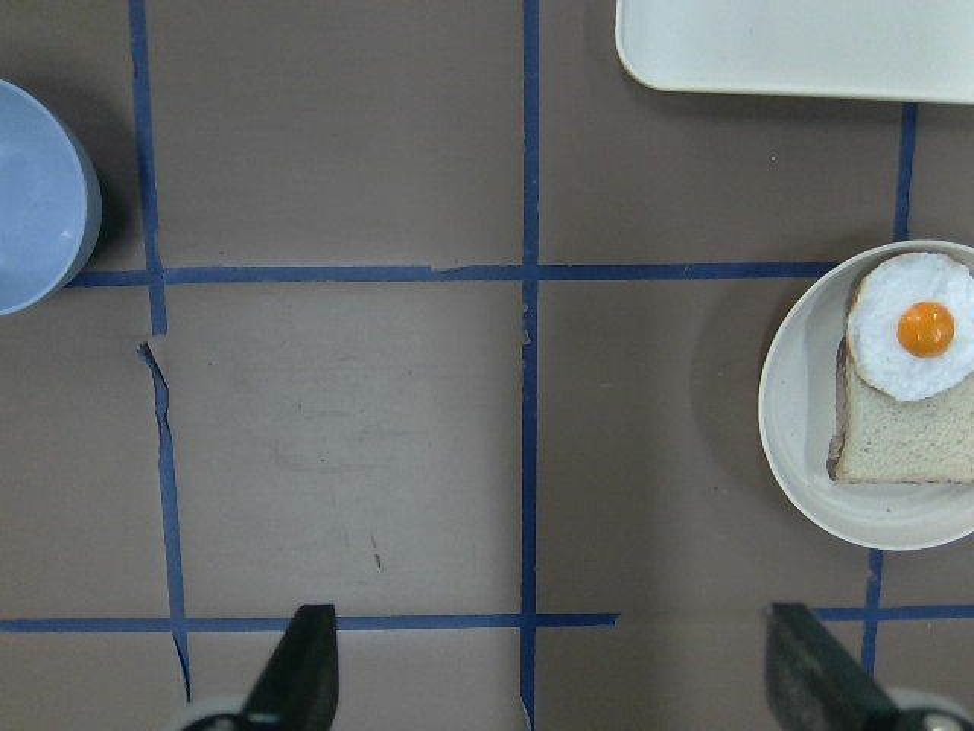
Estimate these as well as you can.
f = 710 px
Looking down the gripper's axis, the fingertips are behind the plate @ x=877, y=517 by 31 centimetres.
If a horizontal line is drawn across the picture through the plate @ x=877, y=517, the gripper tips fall below it.
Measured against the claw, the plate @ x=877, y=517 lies right.
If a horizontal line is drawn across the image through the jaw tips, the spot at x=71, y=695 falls below it.
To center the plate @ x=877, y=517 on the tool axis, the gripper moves 24 centimetres right and 8 centimetres down.
